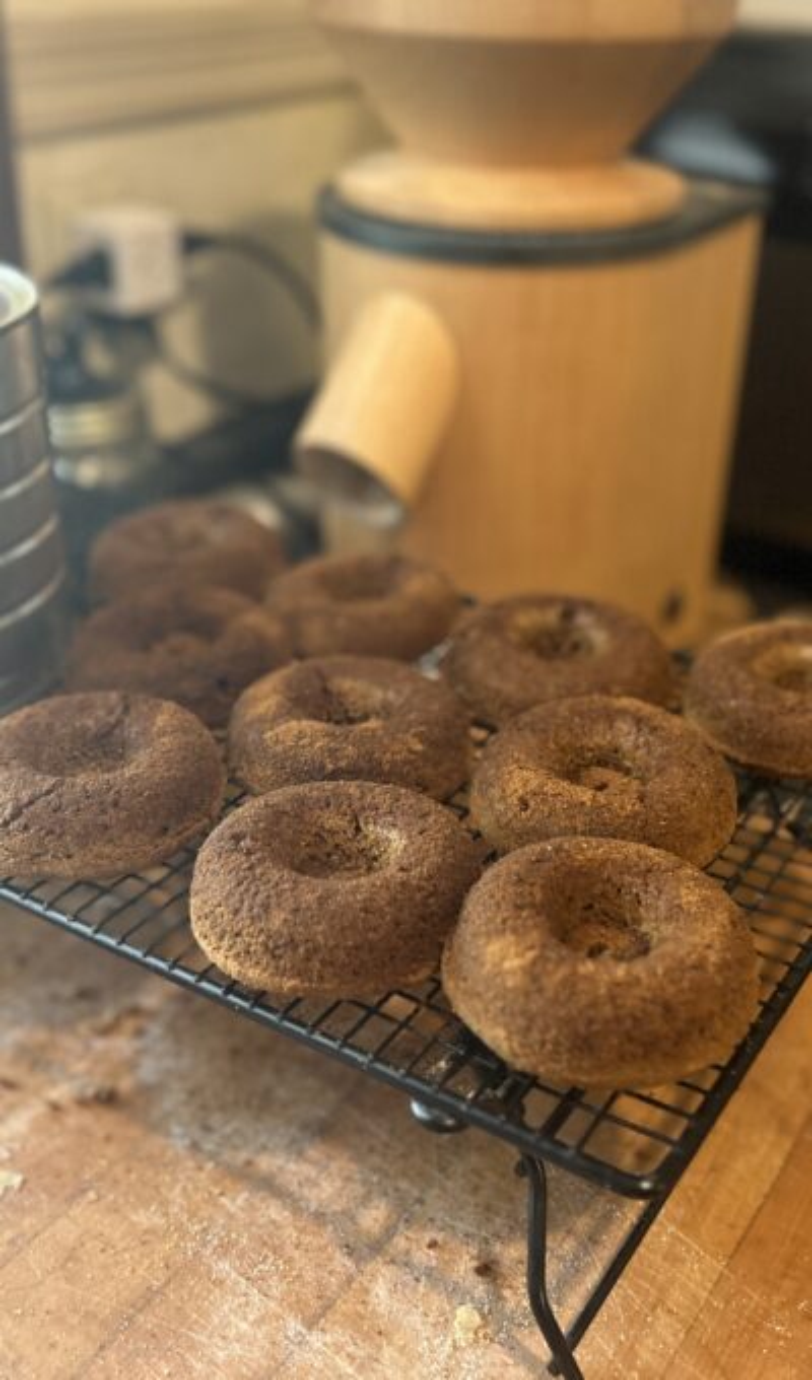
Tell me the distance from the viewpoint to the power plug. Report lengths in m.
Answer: 0.884
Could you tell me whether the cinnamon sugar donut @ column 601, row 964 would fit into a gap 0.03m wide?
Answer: No
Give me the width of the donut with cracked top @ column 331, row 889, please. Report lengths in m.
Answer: 0.082
